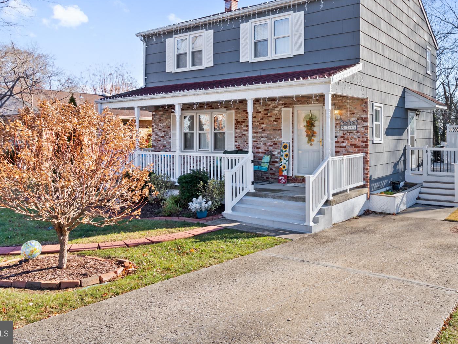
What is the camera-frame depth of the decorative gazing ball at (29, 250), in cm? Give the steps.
Edges: (20, 250), (41, 250)
Physical span parallel to the image plane: about 29.8 cm
Apparent span = 41 - 20 = 21 px
Focal length: about 390 px
Depth = focal length * physical span / apparent span = 390 * 29.8 / 21 = 553.4 cm
